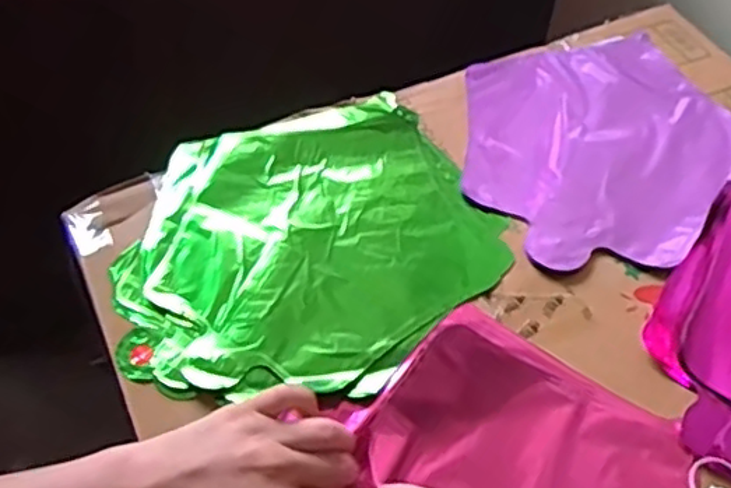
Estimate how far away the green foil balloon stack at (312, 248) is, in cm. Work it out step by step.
Opposite edges: (111, 263), (512, 263)
Actual size ≈ 29.2 cm
Apparent size = 512 − 111 = 401 px
Focal length ≈ 790 px
Distance = focal length × actual size ÷ apparent size = 790 × 29.2 ÷ 401 = 57.5 cm
